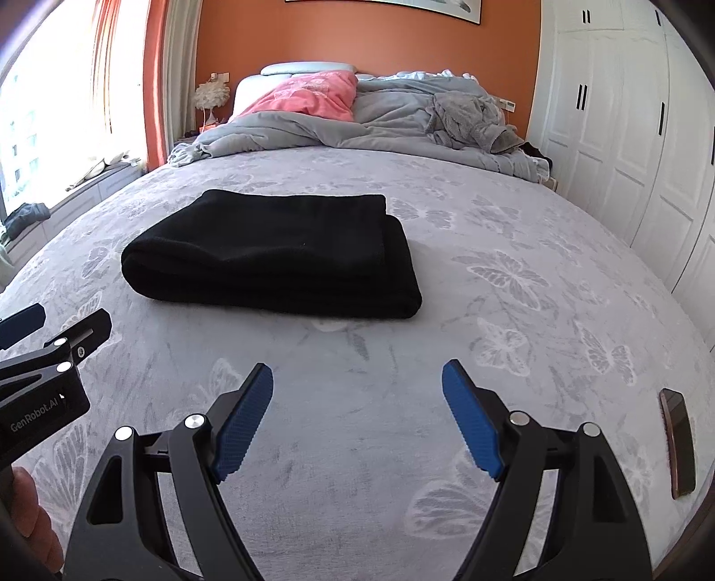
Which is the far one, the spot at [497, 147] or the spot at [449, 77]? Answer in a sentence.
The spot at [449, 77] is deeper.

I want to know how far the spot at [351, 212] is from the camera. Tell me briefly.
31.6 cm or so.

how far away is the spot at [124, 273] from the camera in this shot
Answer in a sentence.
Its depth is about 21.1 cm.

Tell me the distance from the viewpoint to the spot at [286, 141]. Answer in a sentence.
I'd say 91.4 cm.

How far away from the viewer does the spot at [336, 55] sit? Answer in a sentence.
Its depth is about 141.2 cm.

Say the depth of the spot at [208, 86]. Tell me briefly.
139.5 cm from the camera.

